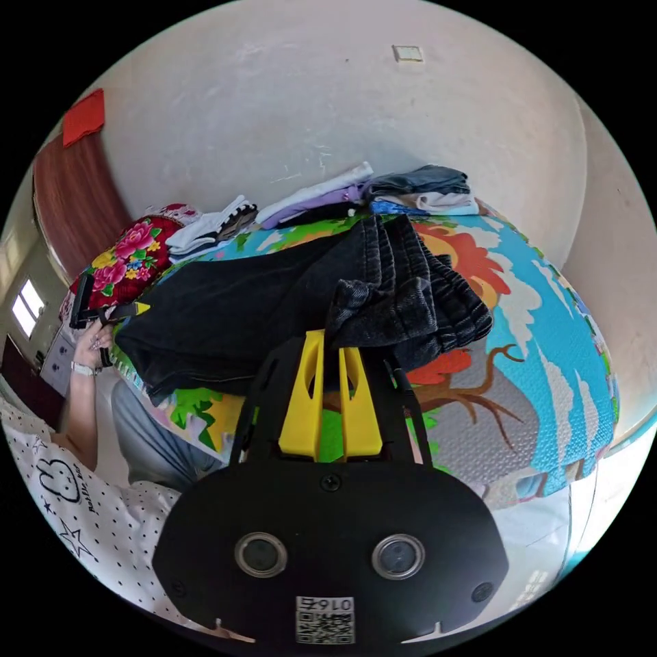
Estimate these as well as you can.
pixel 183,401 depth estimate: 8.7in
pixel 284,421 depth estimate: 2.6in
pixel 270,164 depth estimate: 25.9in
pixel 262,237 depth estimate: 23.2in
